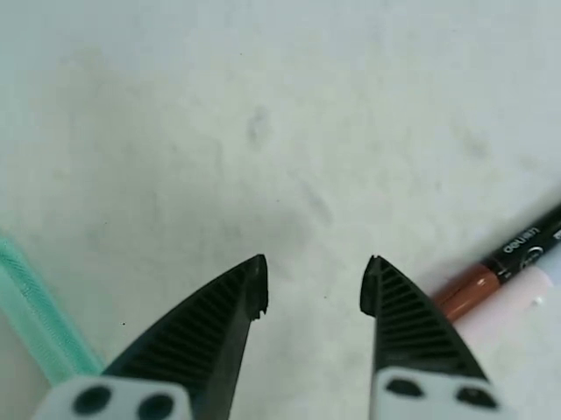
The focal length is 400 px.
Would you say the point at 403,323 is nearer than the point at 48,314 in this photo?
Yes

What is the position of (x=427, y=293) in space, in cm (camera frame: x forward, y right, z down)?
(16.9, 6.4, 3.8)

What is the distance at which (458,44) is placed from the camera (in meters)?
0.173

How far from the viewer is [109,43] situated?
0.191m

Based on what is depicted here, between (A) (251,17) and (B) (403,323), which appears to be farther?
(A) (251,17)

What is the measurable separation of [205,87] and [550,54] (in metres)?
0.150

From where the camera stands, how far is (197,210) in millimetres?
182

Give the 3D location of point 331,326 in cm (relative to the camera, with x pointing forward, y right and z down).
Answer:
(17.2, 2.4, 5.3)

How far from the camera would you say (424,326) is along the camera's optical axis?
0.096 metres

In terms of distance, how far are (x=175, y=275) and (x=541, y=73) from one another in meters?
0.181

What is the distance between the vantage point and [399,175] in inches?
6.80

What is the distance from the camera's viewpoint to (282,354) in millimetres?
174

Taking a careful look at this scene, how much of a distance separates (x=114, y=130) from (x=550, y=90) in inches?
7.61

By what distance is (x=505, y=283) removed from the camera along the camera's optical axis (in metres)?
0.156

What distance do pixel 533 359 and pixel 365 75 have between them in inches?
5.41

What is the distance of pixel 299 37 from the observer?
0.181 m

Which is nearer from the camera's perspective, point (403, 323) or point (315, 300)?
point (403, 323)

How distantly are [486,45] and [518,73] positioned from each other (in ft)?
0.059

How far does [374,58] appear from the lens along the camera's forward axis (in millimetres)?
177

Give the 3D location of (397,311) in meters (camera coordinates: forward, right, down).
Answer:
(0.103, 0.031, 0.028)

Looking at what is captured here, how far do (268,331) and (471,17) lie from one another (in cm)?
16.3
